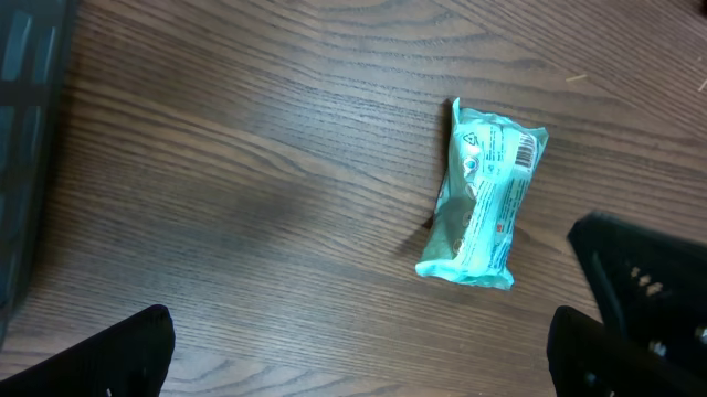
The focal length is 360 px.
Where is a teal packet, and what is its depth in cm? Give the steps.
Location: (497, 148)
Edge pixels: (462, 284), (501, 116)
Apparent size = sqrt((501 - 462)**2 + (284 - 116)**2) = 172 px
True size ~ 12.3 cm
Distance = focal length * true size / apparent size = 360 * 12.3 / 172 = 25.7 cm
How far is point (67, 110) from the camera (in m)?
0.204
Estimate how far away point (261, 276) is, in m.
0.252
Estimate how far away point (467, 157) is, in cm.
24.0
